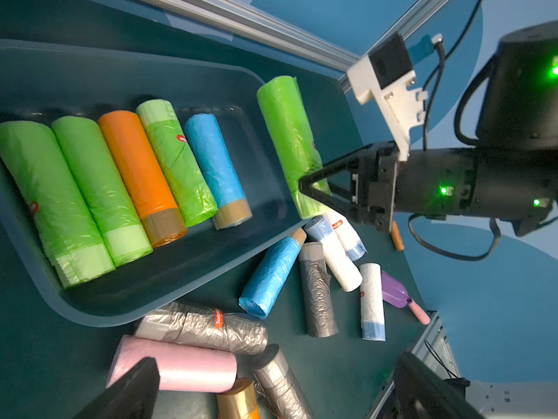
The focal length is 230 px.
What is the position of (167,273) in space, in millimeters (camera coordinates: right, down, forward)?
(-137, 74, 280)

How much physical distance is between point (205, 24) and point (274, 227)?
1.123 feet

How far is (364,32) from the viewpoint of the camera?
23.51 inches

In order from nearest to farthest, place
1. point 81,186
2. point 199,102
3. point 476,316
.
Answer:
point 81,186 < point 199,102 < point 476,316

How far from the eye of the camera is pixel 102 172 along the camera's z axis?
9.40 inches

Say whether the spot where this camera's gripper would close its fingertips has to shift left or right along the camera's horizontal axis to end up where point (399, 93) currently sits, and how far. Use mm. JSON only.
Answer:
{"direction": "right", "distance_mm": 97}

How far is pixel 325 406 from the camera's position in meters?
0.368

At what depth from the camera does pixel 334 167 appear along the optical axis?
0.241 metres

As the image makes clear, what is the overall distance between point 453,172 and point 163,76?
0.334m

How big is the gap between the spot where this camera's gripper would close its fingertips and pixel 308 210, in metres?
0.181

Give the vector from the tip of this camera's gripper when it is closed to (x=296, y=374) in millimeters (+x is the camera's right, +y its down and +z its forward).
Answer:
(29, 185, 260)

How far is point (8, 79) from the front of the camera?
0.211m

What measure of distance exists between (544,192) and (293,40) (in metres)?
0.463

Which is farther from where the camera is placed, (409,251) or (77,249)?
(409,251)

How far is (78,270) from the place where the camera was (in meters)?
0.201

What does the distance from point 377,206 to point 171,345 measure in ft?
0.807

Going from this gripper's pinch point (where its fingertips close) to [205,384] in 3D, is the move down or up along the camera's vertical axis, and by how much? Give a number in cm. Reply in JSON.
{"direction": "down", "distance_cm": 12.1}

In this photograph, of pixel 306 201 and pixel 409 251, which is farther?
pixel 409 251

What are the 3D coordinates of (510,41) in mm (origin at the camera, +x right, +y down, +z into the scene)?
(146, -99, 157)

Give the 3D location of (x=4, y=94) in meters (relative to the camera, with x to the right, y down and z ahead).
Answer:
(-0.252, -0.099, 0.217)

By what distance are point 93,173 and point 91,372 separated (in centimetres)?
18.3

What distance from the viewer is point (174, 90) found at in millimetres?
330

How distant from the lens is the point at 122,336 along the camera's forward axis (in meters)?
0.240

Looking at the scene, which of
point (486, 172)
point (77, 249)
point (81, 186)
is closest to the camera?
point (486, 172)

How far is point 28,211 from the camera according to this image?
210mm

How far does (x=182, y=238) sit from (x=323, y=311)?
244mm

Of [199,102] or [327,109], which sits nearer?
[199,102]
